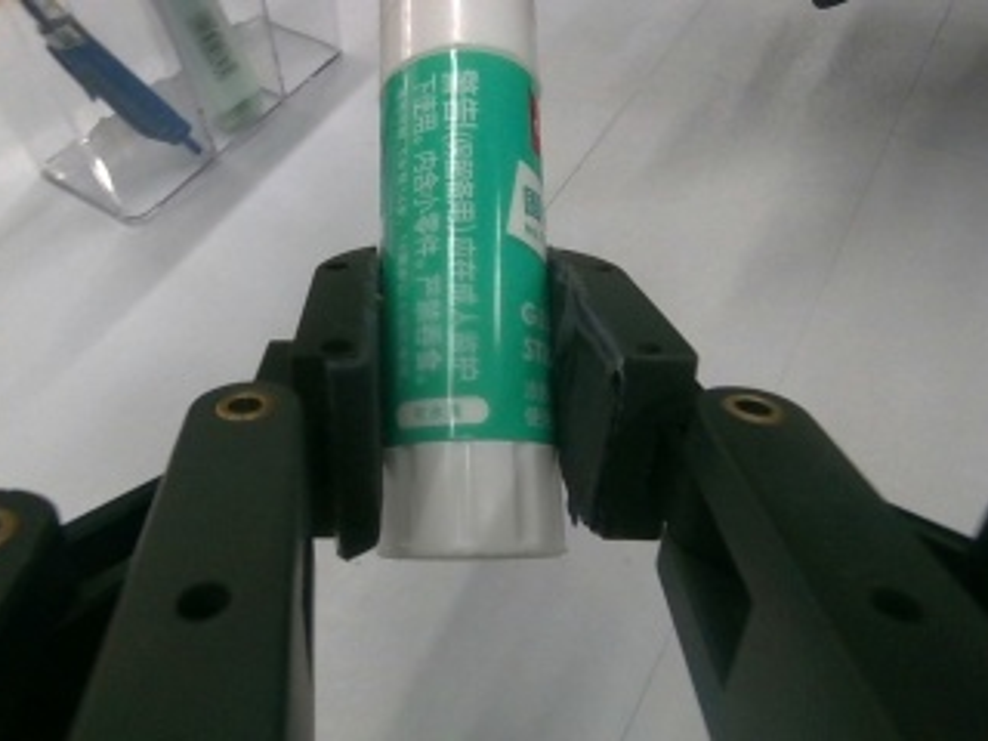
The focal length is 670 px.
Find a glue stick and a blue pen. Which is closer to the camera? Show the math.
Glue stick: at (473, 486), depth: about 8.6 cm
Blue pen: at (87, 60), depth: about 19.7 cm
Depths: 8.6 < 19.7
Closer: glue stick
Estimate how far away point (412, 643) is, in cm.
16.1
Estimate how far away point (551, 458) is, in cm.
9.1
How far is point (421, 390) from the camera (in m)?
0.091
